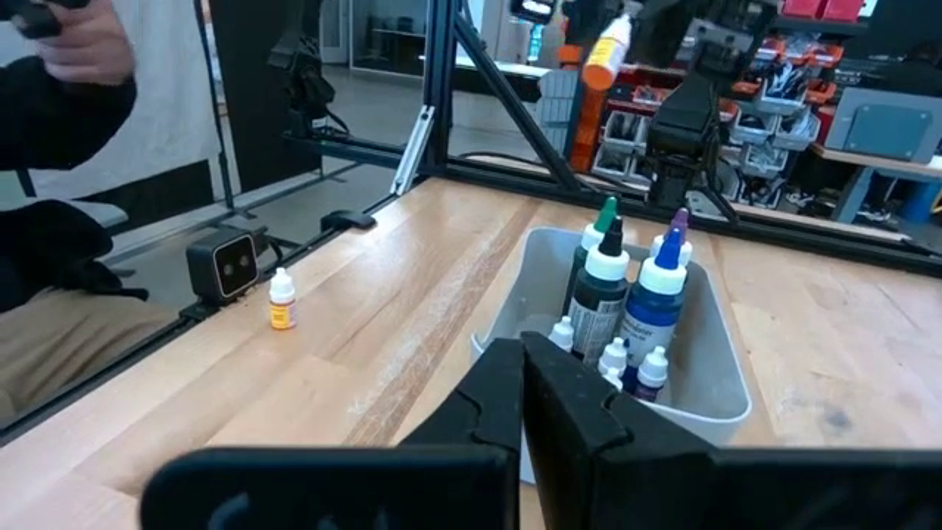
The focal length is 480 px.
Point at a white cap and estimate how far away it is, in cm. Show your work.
Pixel: (652, 373)
Edges: (652, 351), (652, 387)
Size in the image = 387 - 351 = 36 px
True size ~ 2.4 cm
Depth = focal length * true size / size in the image = 480 * 2.4 / 36 = 32.0 cm
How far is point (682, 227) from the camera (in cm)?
32.5
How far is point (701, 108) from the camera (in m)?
0.610
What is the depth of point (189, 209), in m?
2.384
